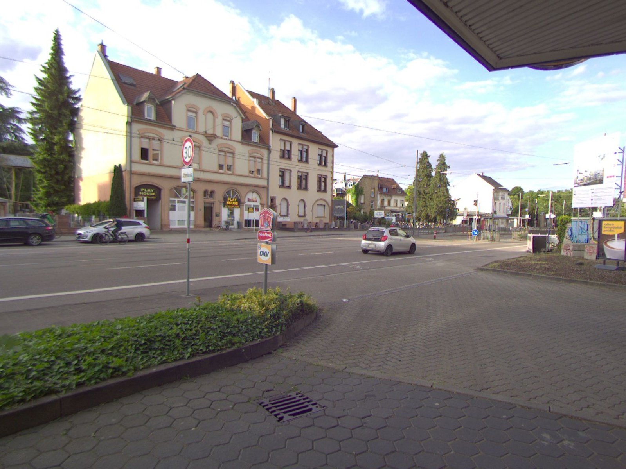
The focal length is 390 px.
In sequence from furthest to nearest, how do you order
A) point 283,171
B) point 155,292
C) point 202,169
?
point 283,171
point 202,169
point 155,292

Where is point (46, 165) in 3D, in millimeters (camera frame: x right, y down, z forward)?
(-27089, -6718, 39401)

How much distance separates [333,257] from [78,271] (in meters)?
9.57

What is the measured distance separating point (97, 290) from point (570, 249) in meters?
19.9

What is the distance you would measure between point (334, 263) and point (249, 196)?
29650 millimetres

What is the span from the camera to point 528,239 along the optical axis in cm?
2225

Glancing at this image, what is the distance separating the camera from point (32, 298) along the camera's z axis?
7.97 m

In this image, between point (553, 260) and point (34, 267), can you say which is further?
point (553, 260)

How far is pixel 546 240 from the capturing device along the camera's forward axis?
927 inches

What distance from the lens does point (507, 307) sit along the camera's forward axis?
727 cm

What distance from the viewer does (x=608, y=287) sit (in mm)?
9023

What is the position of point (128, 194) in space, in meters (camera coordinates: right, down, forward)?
(-15.75, -3.32, 32.94)

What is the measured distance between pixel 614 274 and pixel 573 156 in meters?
11.4

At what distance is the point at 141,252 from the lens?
16507 mm

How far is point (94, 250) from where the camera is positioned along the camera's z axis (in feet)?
54.6

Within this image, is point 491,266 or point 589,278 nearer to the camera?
point 589,278

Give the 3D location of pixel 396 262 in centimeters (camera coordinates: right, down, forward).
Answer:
(345, 112, 1598)

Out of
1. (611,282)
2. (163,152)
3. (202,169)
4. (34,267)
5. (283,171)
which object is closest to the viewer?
(611,282)

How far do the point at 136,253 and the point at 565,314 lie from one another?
595 inches

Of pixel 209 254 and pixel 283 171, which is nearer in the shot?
pixel 209 254

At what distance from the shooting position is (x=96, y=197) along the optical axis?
36209mm

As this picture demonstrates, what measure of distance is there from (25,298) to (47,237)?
1655 cm

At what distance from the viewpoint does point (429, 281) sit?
1083cm
